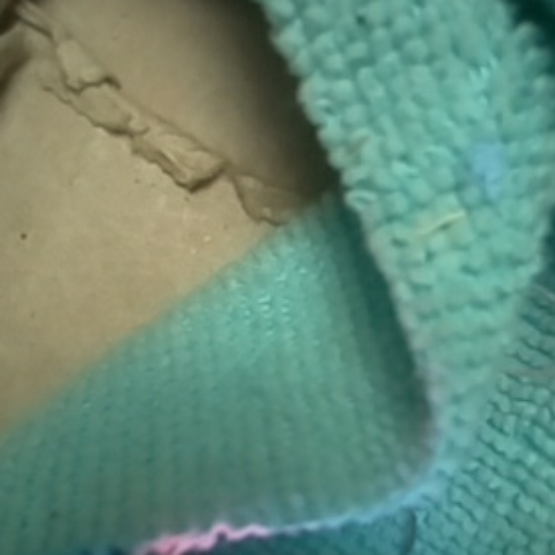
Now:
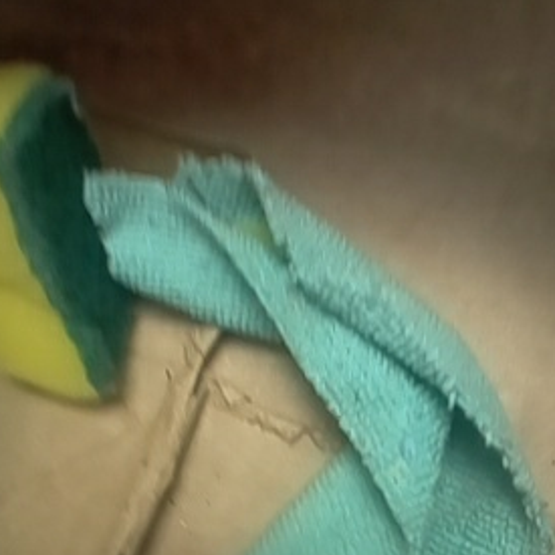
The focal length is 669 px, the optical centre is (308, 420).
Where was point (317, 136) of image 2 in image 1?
out of view
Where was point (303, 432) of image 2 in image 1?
[221, 173]
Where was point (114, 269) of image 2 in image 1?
out of view
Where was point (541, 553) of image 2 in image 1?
out of view
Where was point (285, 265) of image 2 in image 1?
out of view
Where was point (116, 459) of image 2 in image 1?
out of view
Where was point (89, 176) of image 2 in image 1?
out of view
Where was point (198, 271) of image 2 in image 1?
out of view
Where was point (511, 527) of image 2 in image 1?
out of view
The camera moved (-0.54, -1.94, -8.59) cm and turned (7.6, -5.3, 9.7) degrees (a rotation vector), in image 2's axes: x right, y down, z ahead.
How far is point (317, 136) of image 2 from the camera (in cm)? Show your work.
Match in image 1: out of view, so can't triangulate
Depth ≈ 16.7 cm
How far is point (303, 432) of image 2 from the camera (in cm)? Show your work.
Match in image 1: (221, 173)
Lens distortion: small
Corrected for the turn = (221, 173) rotated by (-7.6, 5.3, -9.7) degrees = (254, 283)
Disparity in y = 283 − 432 = -149 px
Pixels from centre = 283 − 420 = -137 px
Depth = (focal length × move down − pixels from centre × move ahead) ÷ disparity = (669 × (-1.94) − (-137) × (-8.59)) ÷ (-149) = (-1297.86 − 1176.83) ÷ (-149) = -2474.69 ÷ (-149) = 16.6 cm
